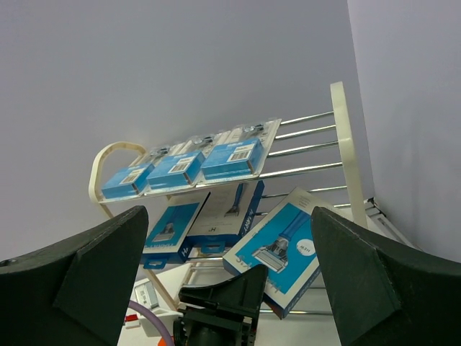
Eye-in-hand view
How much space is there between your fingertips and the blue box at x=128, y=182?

14.8 inches

